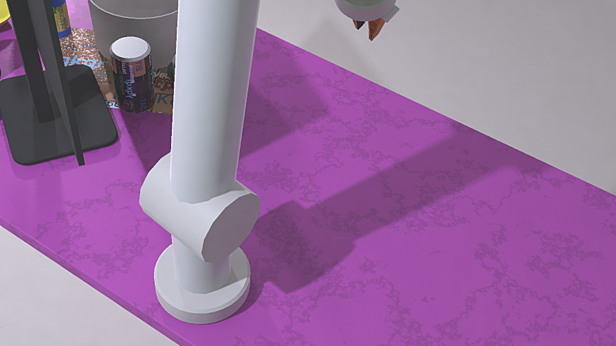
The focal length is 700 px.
Judge whether the can at pixel 133,74 lies more than 20 in away from the camera. yes
What depth would a depth sensor at the camera report for the monitor at pixel 43,119? No need to be exact. 46 in
Please identify which of pixel 412,101 and pixel 518,142 is nearest the camera. pixel 412,101
Is pixel 148,182 nearer to the camera than pixel 74,224, or the other way round? pixel 148,182
Camera-to-pixel 140,176 range? No need to be exact. 44 in
